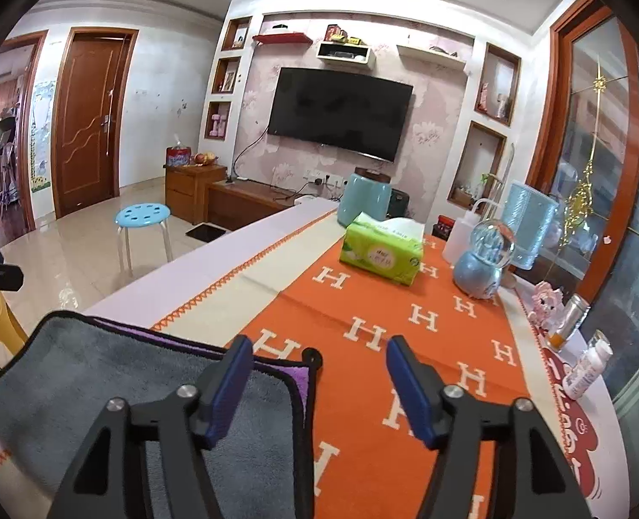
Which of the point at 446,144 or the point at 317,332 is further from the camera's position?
the point at 446,144

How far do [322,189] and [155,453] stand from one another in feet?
7.010

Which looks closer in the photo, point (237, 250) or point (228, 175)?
point (237, 250)

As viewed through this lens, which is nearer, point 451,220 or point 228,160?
point 451,220

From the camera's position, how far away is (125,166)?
8.008 feet

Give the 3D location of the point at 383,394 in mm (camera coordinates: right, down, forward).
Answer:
(63, 132, 225)

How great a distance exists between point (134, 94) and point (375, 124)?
9.217 ft

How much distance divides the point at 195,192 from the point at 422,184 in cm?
184.3

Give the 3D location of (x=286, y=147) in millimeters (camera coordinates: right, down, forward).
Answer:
(-288, -970, 2103)

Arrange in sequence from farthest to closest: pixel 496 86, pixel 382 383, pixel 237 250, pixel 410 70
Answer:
pixel 410 70 > pixel 496 86 > pixel 237 250 > pixel 382 383

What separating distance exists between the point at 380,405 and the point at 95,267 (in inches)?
76.50

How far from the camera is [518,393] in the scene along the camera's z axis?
238mm

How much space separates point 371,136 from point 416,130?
347 millimetres

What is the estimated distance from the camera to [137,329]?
0.216 metres

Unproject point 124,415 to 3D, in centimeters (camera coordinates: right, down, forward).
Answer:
(-6.0, 4.7, 5.2)

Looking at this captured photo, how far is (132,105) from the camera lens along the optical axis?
2108 millimetres

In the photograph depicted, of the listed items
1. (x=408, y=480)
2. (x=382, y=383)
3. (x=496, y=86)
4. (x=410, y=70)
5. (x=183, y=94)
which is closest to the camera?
(x=408, y=480)

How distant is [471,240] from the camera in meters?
0.447

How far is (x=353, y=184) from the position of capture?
566 mm

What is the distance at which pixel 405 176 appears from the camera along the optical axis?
72.66 inches

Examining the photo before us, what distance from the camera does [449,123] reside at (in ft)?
5.125

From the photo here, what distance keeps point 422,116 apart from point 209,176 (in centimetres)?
180.6

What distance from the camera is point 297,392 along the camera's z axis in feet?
0.656
